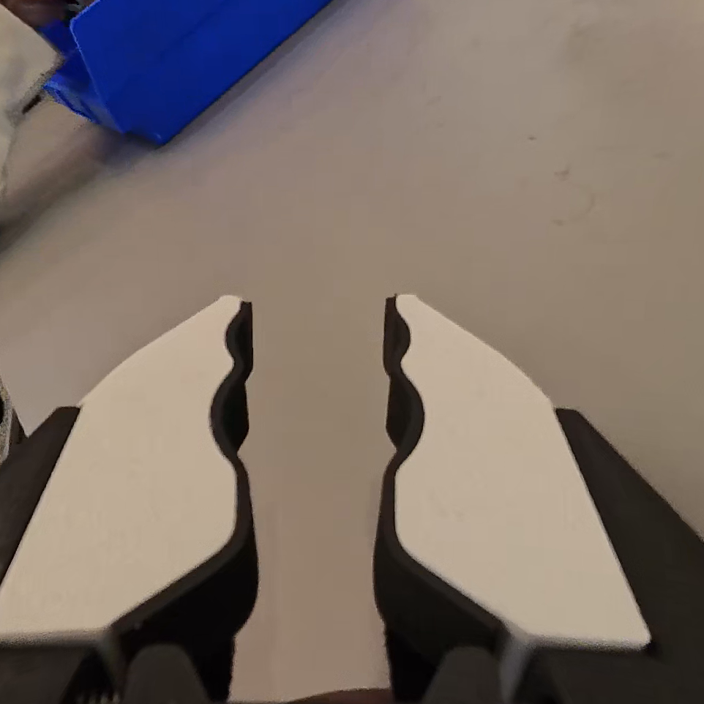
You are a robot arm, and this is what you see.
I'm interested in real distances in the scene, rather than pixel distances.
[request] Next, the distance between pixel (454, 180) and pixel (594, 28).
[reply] About 11.6 cm apart.
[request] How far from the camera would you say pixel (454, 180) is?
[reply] I'd say 27.8 cm.
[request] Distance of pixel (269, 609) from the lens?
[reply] About 18.6 cm.
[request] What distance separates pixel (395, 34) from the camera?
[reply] About 39.6 cm from the camera.
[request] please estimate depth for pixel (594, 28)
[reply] That's 30.5 cm.
